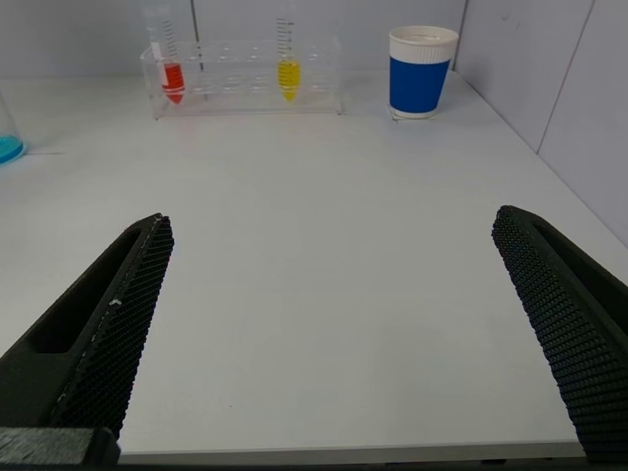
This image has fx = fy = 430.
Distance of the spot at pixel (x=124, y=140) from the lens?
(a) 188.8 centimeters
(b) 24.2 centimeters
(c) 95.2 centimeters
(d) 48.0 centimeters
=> (d) 48.0 centimeters
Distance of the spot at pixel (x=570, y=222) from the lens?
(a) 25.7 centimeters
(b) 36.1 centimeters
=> (b) 36.1 centimeters
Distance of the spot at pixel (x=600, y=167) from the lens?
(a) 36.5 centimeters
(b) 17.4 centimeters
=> (a) 36.5 centimeters
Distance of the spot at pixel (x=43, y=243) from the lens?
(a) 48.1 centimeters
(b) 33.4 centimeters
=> (b) 33.4 centimeters
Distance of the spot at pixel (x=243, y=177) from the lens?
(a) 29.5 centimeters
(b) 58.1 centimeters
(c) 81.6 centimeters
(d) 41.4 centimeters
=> (d) 41.4 centimeters
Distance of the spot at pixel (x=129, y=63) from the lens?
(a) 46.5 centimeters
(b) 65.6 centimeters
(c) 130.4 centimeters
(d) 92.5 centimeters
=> (b) 65.6 centimeters
